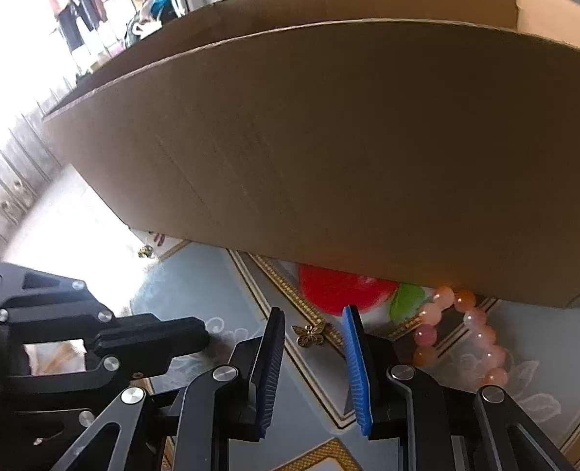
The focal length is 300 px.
Query: Which one is farther, camera-wise: the spot at pixel 166,216 or the spot at pixel 246,404?
Result: The spot at pixel 166,216 is further away.
Query: From the spot at pixel 166,216, how far is the spot at pixel 172,104? A rough figure will do.
Result: ~9 centimetres
Query: what is the distance from camera to the spot at pixel 442,273 minus the distance to the spot at pixel 171,426
A rough figure will do.
Result: The spot at pixel 442,273 is 4 centimetres farther back.
Query: Please estimate how far the spot at pixel 442,273 lies from the spot at pixel 157,117. A rough figure will do.
Result: Roughly 12 centimetres.
Query: Not the pixel distance, the real one: how far is the spot at pixel 68,226 from the spot at pixel 246,404? A rough figure will do.
Result: roughly 30 centimetres
Query: How much distance separates the camera from the spot at pixel 157,117? A rough figure will do.
Result: Somewhere near 9 centimetres.
Query: Next: the spot at pixel 68,226 or the spot at pixel 172,104, which is closer to the camera?
Result: The spot at pixel 172,104 is closest.
